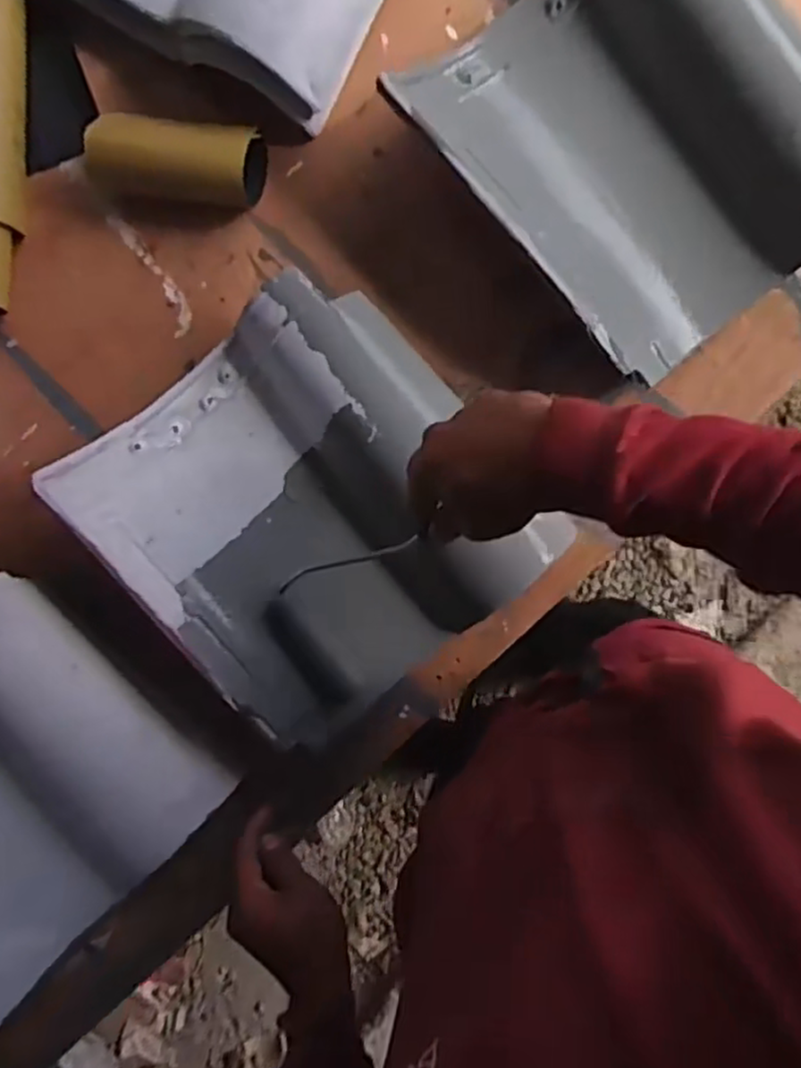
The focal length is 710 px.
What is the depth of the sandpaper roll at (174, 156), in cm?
60.5
